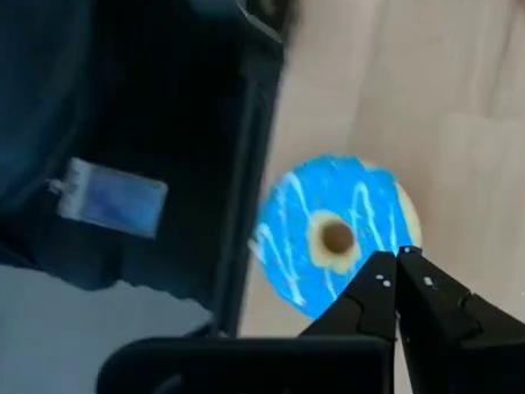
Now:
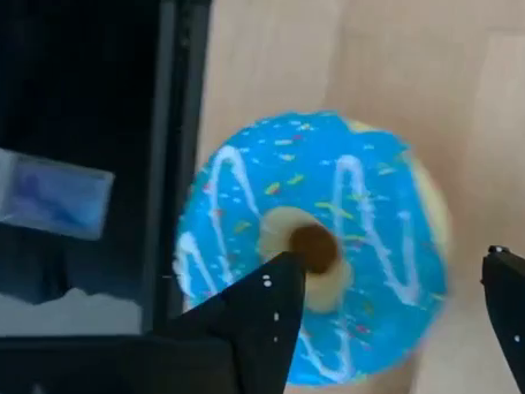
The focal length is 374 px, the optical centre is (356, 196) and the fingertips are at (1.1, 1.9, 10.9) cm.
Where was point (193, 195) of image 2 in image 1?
[269, 201]
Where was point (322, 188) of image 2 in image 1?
[346, 200]
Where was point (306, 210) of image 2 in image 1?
[337, 212]
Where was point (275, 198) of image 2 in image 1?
[319, 205]
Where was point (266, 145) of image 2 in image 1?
[315, 174]
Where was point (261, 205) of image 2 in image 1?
[310, 209]
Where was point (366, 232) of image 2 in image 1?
[370, 226]
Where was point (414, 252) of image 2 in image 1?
[395, 239]
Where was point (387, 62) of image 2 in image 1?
[387, 125]
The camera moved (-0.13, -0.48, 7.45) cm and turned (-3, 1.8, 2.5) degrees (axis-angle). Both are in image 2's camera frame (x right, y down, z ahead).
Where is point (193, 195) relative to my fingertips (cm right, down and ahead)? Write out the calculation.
Match in image 1: (269, 201)
Lens distortion: small
With the camera's turn undone = (269, 201) rotated by (3, -1.8, -2.5) degrees = (256, 185)
Disparity in x = 256 - 193 = 63 px
Pixels from centre = 256 - 356 = -100 px
Depth = (focal length * move right - pixels from centre * move ahead) / disparity = (374 * (-0.13) - (-100) * 7.45) / 63 = (-48.62 - (-745)) / 63 = 696.38 / 63 = 11.1 cm
Right of the camera = (x - centre x) * depth / focal length = (193 - 356) * 11.1 / 374 = -4.8 cm
Down from the camera = (y - centre y) * depth / focal length = (195 - 196) * 11.1 / 374 = 0.0 cm
Offset = (right, down, depth) - fingertips = (-4.8, 0.0, 11.1) - (1.1, 1.9, 10.9) = (-5.9, -1.9, 0.2) cm
Between the fingers? no
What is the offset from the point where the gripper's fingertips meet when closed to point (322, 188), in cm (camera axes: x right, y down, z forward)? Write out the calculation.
Match in image 1: (346, 200)
Lens distortion: small
With the camera's turn undone = (346, 200) rotated by (3, -1.8, -2.5) degrees = (334, 181)
Disparity in x = 334 - 322 = 12 px
Pixels from centre = 334 - 356 = -22 px
Depth = (focal length * move right - pixels from centre * move ahead) / disparity = (374 * (-0.13) - (-22) * 7.45) / 12 = (-48.62 - (-163.9)) / 12 = 115.28 / 12 = 9.6 cm
Right of the camera = (x - centre x) * depth / focal length = (322 - 356) * 9.6 / 374 = -0.9 cm
Down from the camera = (y - centre y) * depth / focal length = (188 - 196) * 9.6 / 374 = -0.2 cm
Offset = (right, down, depth) - fingertips = (-0.9, -0.2, 9.6) - (1.1, 1.9, 10.9) = (-2.0, -2.1, -1.3) cm
Between the fingers? no
